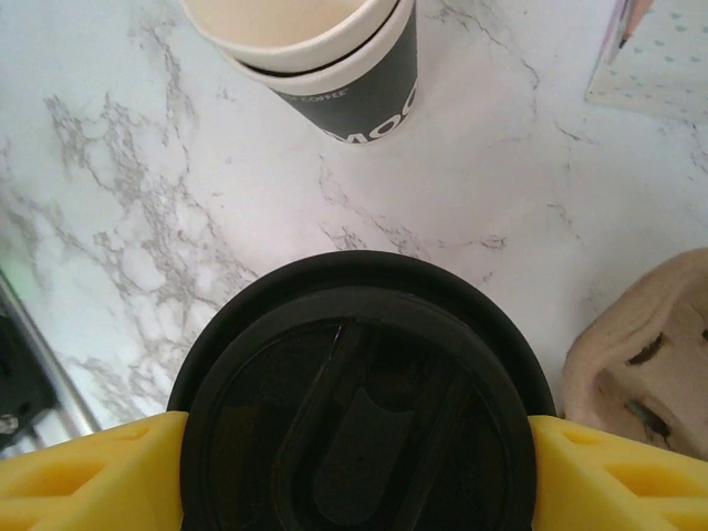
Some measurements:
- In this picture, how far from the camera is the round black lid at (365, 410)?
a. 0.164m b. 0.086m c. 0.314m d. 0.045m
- b
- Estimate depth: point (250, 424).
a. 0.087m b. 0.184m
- a
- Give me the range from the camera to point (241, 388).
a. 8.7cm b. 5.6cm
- a
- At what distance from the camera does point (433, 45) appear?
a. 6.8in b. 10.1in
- b
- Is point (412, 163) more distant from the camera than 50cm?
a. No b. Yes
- a
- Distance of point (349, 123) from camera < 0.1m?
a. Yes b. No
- b
